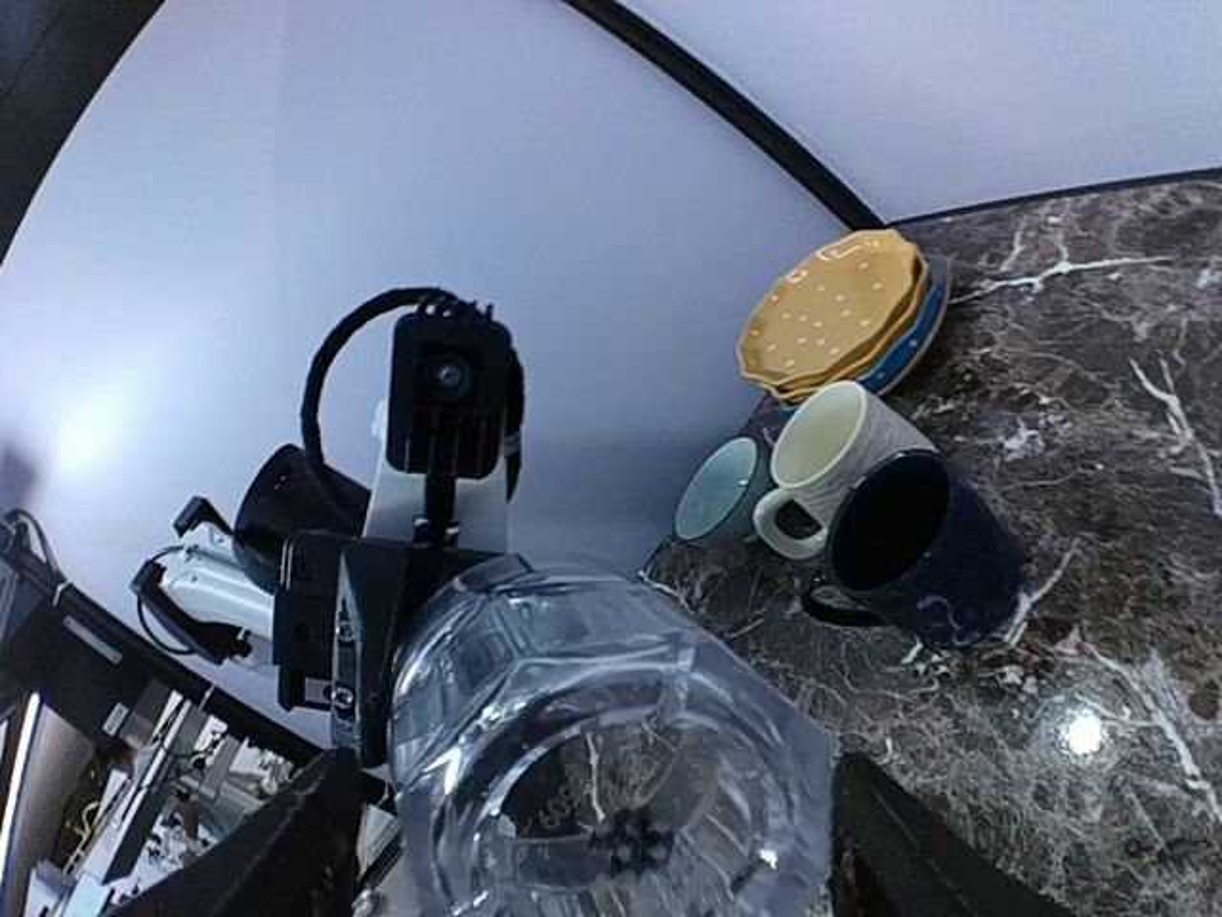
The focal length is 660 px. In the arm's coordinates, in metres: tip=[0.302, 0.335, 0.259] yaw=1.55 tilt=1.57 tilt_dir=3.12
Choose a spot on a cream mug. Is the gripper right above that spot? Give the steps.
Cream mug: at (841, 461)
Going straight down, the gripper lands: below the image
Offset right in the image ≈ 0.031 m
Offset up in the image ≈ 0.293 m
Image right, in the arm's axes = (cos(yaw), sin(yaw)) = (cos(1.55), sin(1.55)) = (0.021, 1.000)
Image up, in the arm's axes = (-sin(yaw), cos(yaw)) = (-1.000, 0.021)
Move = offset right · image right + offset up · image up = 0.031 · (0.021, 1.000) + 0.293 · (-1.000, 0.021) = (-0.292, 0.037) m
Target = tip + move = (0.302, 0.335) + (-0.292, 0.037) = (0.010, 0.372) m
Length of the move = √((-0.292)² + 0.037²) = 0.294 m
Lined up (within 0.02 m)? 0.294 ≥ 0.02, so no
